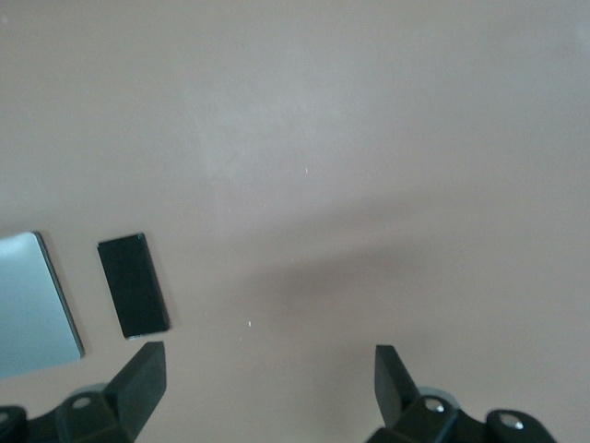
Prompt: If I'm looking through this camera, how far away is the spot at pixel [538, 374]? Roughly is fine.
Response: 57 centimeters

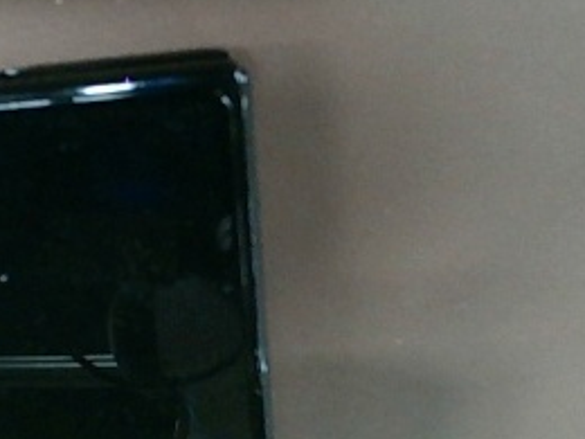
Prompt: If I'm looking through this camera, how far away is the spot at pixel [14, 100]? Roughly is fine.
Response: 12 centimeters

